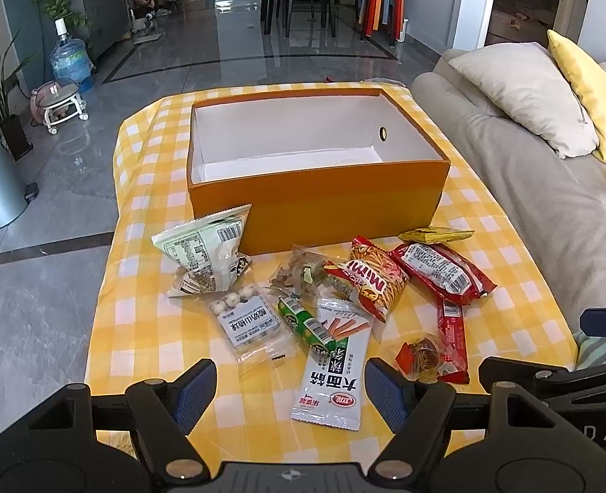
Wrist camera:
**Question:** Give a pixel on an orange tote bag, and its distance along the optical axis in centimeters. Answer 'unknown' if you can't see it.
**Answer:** unknown

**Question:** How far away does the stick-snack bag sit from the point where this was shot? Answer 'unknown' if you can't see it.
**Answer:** The camera is 35.1 centimetres from the stick-snack bag.

